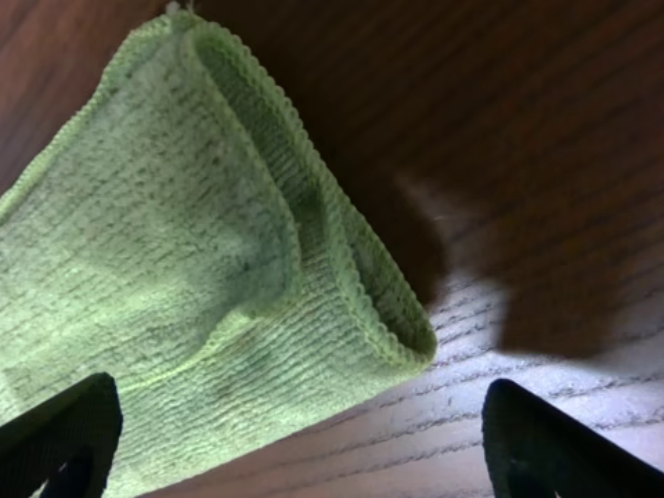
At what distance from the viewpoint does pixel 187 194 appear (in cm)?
9.6

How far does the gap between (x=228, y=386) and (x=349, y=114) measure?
2.84 inches

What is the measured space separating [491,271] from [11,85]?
0.16m

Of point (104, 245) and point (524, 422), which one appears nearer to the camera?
point (524, 422)

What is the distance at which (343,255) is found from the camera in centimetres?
9.1

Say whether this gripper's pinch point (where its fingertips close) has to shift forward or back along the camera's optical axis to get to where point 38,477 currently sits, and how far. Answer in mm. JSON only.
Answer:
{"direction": "back", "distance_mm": 30}

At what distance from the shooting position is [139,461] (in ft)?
0.45

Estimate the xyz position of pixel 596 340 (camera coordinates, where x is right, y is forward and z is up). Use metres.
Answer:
(0.057, 0.102, -0.020)

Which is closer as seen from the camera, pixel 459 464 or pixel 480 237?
pixel 480 237

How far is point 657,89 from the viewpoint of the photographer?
0.278ft

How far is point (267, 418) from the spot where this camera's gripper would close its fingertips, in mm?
17

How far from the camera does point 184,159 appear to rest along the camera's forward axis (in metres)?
0.09

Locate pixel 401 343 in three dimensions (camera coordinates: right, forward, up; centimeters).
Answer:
(1.4, 9.4, -2.0)

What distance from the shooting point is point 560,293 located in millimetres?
101

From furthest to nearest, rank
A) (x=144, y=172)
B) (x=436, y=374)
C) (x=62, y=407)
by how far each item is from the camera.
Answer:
(x=436, y=374)
(x=144, y=172)
(x=62, y=407)

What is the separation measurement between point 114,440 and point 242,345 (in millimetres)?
34

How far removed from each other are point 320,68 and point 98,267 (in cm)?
7.4

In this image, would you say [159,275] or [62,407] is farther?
[159,275]

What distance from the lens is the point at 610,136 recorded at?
3.51 inches

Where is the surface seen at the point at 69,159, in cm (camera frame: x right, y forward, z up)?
(-6.2, 10.1, 2.1)

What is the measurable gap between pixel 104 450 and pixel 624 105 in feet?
0.39

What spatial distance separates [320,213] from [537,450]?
5.8cm

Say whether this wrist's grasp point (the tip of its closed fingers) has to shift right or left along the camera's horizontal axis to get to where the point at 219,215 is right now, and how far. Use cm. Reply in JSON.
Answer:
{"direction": "left", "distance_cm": 1.7}

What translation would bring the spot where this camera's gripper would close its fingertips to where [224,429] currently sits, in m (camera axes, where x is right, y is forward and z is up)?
(-0.020, 0.020, -0.013)

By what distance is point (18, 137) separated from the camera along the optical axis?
0.15 metres

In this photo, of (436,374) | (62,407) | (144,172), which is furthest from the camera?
(436,374)

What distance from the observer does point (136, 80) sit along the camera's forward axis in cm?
8.7
